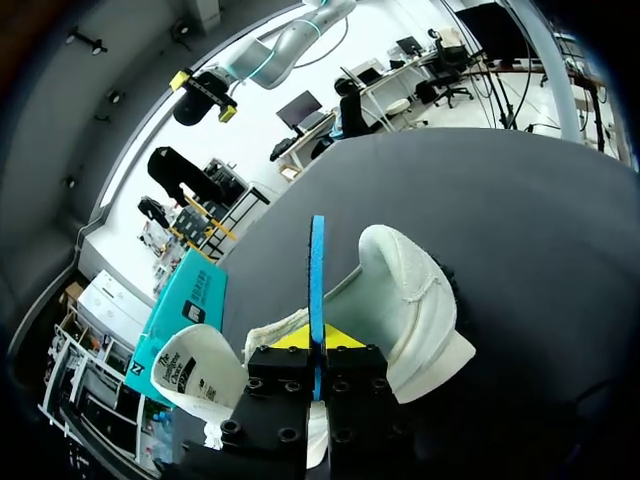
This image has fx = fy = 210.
Question: Judging by depth only, is point x=155, y=166 nearer to the viewer than point x=233, y=165?
[A] Yes
[B] No
Answer: A

Question: Give an estimate of the distance between point x=434, y=161 and point x=152, y=247.
[A] 2.03 meters
[B] 3.77 meters
[C] 6.98 meters
Answer: B

Question: How far does point x=268, y=198 lie from the point of view of this shot?
[A] 4.72 meters
[B] 3.06 meters
Answer: B

Question: Is point x=151, y=259 farther from the camera than point x=434, y=161, or is it the other way around?
[A] point x=151, y=259
[B] point x=434, y=161
Answer: A

Question: distance camera point x=152, y=247
[A] 1.84 meters
[B] 2.68 meters
Answer: B

Question: Please report the distance between the lens and point x=202, y=91.
[A] 0.51 meters
[B] 0.26 meters
Answer: B

